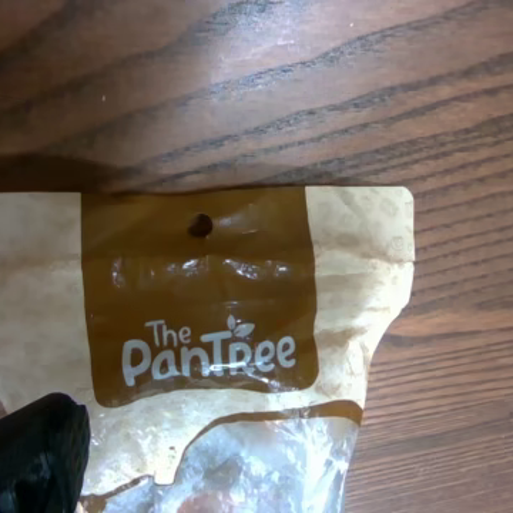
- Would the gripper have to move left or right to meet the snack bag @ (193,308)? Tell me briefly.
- I'd say left.
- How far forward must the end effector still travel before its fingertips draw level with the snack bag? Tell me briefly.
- I'd say 4.6 centimeters.
